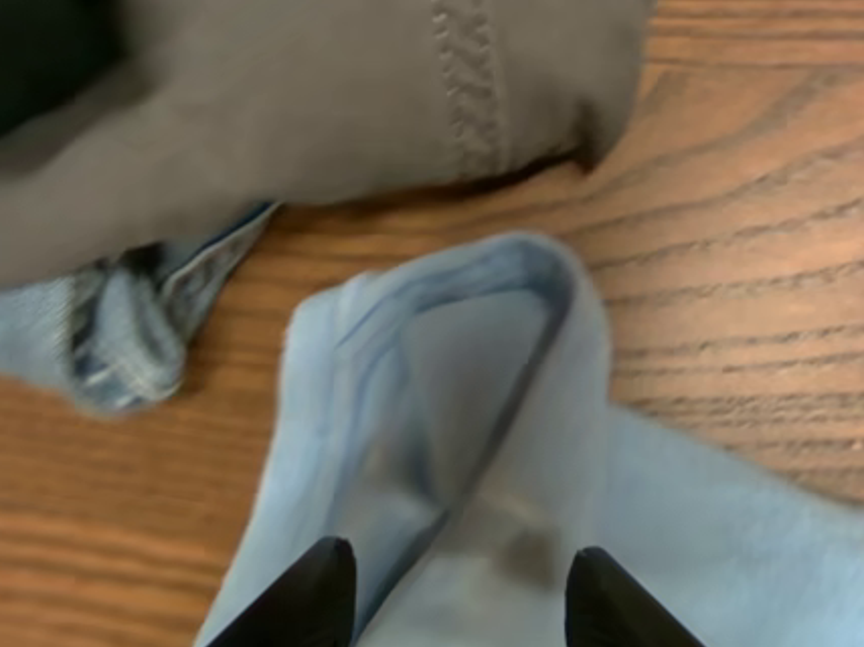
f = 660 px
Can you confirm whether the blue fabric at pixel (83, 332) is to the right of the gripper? No
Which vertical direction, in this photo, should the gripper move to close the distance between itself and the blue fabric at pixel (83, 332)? up
